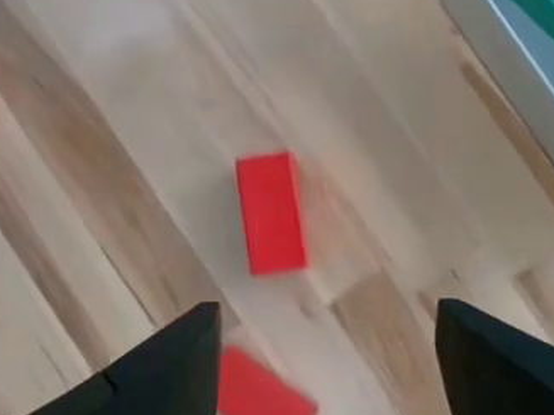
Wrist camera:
<question>What is the distance between the camera and pixel column 83, row 263?</question>
<answer>about 315 millimeters</answer>
<question>If you stretched a string from pixel column 238, row 16 straight to pixel column 83, row 263, how long would it be?</question>
<answer>about 167 millimeters</answer>
<question>Compare the depth of pixel column 87, row 38 and pixel column 183, row 400; which is closer to the camera?</question>
<answer>pixel column 183, row 400</answer>
<question>What's the camera depth reading for pixel column 373, row 19?</question>
<answer>about 310 millimeters</answer>
<question>I need the actual distance from pixel column 373, row 19 to pixel column 87, row 38, not the on-screen one.</question>
<answer>about 165 millimeters</answer>
<question>From this vantage point, how far off is pixel column 390, row 334?</question>
<answer>about 299 millimeters</answer>
<question>How far does pixel column 238, row 16 lie from the point of view of this shot?</question>
<answer>about 316 millimeters</answer>
<question>Distance of pixel column 400, row 209 from the lens?</question>
<answer>about 303 millimeters</answer>
